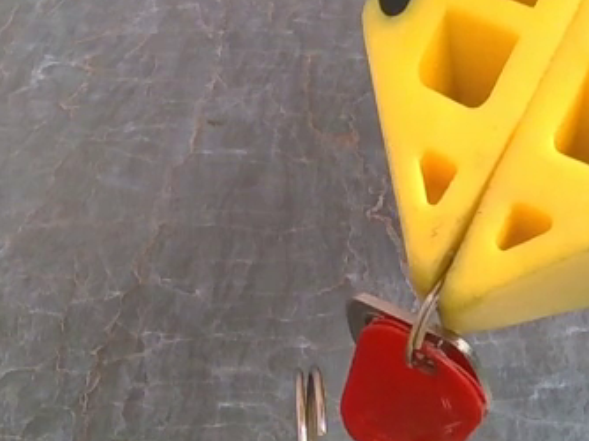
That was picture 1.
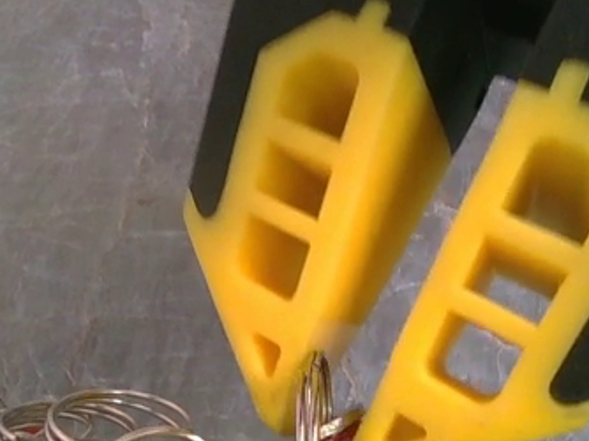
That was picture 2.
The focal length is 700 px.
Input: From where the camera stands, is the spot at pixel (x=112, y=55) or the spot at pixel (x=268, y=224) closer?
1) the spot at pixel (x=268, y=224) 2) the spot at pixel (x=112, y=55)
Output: 1)
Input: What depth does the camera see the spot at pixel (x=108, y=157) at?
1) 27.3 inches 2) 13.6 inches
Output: 2)
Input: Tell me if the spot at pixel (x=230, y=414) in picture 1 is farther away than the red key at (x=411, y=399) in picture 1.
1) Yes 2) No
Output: 1)
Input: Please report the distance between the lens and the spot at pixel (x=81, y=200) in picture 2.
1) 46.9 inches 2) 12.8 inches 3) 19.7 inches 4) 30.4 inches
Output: 2)
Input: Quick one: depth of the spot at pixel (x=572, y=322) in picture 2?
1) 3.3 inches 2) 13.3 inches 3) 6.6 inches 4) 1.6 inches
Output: 1)
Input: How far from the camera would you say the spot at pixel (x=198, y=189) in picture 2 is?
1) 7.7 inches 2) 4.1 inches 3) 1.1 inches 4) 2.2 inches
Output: 2)
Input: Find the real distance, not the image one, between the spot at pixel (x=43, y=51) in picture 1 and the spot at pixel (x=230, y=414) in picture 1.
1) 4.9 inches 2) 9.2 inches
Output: 2)
